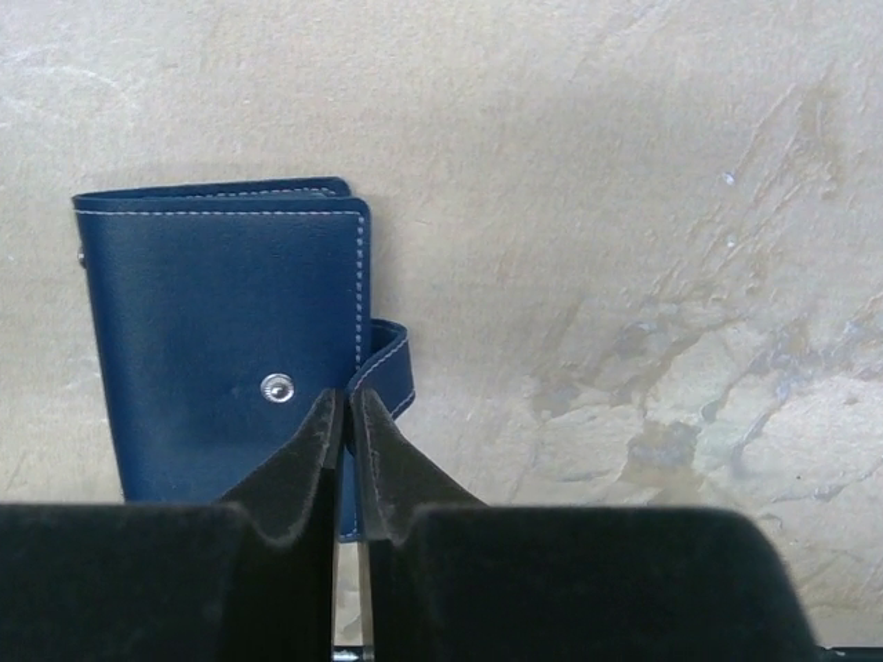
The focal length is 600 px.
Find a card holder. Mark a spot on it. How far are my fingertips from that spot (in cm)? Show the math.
Where the fingertips would meet: at (348, 402), depth ≈ 15.0 cm
Card holder: at (228, 265), depth ≈ 16.0 cm
Forward = object depth - fingertip depth = 16.0 - 15.0 = 1.0 cm
Right of the fingertips ≈ -3.2 cm
Down from the fingertips ≈ -3.5 cm
Total distance = √(forward² + right² + down²) = √(1.0² + (-3.2)² + (-3.5)²) = 4.8 cm
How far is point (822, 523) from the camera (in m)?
0.219
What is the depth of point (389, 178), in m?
0.169
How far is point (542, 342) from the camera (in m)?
0.188
